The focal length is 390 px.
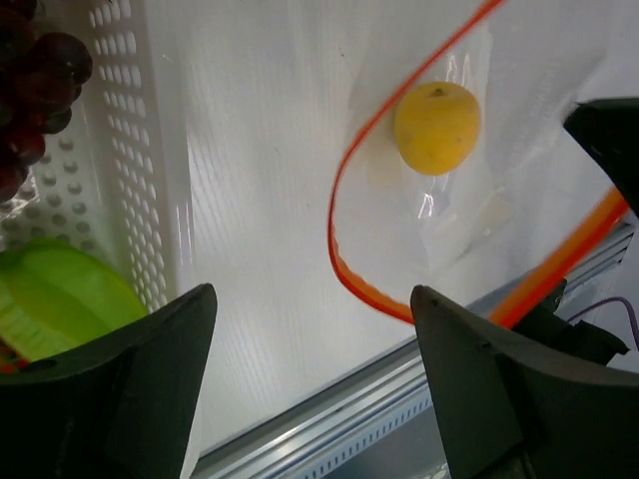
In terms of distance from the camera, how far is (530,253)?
52.7cm

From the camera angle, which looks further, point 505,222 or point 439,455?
point 439,455

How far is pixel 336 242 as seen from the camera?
330mm

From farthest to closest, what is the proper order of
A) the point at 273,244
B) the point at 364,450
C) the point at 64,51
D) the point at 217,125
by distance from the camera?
the point at 364,450 → the point at 273,244 → the point at 217,125 → the point at 64,51

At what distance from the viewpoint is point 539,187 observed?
462 mm

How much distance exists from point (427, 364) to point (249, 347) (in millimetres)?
230

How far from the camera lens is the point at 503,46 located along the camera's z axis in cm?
32.9

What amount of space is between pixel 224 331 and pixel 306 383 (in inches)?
5.08

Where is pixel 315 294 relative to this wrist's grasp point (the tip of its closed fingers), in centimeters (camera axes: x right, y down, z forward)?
(-0.3, 2.6, 19.5)

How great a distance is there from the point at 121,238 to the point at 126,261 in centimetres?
1.6

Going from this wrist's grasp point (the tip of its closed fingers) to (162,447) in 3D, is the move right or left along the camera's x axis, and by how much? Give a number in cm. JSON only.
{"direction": "left", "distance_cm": 3.8}

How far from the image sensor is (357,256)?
13.83 inches

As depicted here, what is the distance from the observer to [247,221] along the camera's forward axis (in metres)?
0.276

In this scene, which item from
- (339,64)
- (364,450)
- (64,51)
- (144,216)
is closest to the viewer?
(64,51)

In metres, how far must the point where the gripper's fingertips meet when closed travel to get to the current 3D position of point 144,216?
0.097

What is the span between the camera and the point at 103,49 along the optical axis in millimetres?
168

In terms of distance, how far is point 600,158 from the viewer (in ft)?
0.525

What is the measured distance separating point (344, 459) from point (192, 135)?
46.1 cm

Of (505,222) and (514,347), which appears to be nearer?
(514,347)

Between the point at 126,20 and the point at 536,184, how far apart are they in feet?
1.486

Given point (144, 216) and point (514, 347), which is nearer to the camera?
point (514, 347)

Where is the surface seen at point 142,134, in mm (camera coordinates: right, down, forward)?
(-73, -45, 159)

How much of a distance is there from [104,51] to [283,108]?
0.110 meters

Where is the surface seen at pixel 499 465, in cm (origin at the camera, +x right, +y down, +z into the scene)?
(3.7, 4.6, 8.0)

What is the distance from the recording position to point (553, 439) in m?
0.062

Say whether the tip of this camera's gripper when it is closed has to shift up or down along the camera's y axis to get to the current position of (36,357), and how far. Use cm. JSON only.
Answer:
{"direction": "down", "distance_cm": 3.8}

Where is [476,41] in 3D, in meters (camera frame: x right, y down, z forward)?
(0.125, -0.163, 0.311)
